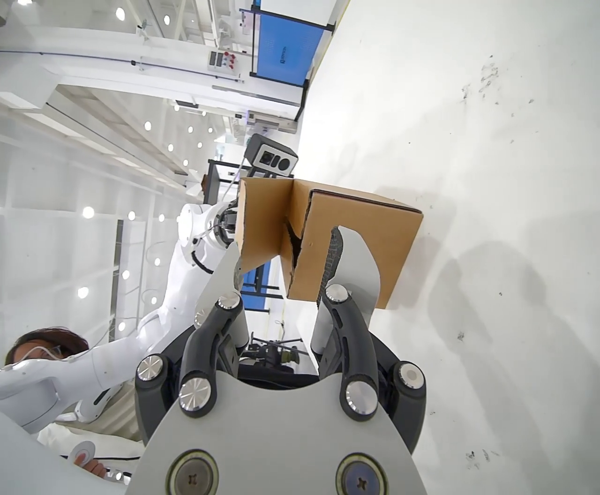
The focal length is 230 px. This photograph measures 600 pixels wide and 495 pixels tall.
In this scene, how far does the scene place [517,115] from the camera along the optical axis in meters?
0.09

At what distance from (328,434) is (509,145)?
0.14 metres

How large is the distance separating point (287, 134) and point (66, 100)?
343.8cm

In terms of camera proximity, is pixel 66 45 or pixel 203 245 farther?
pixel 66 45

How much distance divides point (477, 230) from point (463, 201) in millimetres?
19

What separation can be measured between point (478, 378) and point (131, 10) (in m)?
5.40

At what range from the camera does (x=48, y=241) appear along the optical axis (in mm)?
3057

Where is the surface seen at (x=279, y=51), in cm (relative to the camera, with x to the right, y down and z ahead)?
(-10.5, -281.5, 332.2)

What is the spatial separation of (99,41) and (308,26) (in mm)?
2784

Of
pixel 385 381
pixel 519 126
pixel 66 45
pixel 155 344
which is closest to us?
pixel 385 381

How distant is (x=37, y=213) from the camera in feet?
9.52

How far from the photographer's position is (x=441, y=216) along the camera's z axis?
0.441 ft

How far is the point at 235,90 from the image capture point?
3.84 meters

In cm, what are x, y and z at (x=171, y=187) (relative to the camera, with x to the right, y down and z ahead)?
(-269.8, -119.4, 532.1)

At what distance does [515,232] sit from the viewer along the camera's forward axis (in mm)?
91

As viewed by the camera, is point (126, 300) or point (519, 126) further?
point (126, 300)

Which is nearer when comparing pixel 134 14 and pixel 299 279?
pixel 299 279

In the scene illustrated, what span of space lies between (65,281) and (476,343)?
15.573ft

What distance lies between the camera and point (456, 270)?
119 mm

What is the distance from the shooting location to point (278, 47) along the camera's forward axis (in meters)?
3.25

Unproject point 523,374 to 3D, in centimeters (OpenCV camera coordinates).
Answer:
(9.3, 5.4, 7.8)

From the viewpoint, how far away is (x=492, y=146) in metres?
0.11

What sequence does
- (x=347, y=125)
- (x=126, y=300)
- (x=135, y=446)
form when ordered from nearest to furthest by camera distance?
(x=347, y=125)
(x=135, y=446)
(x=126, y=300)
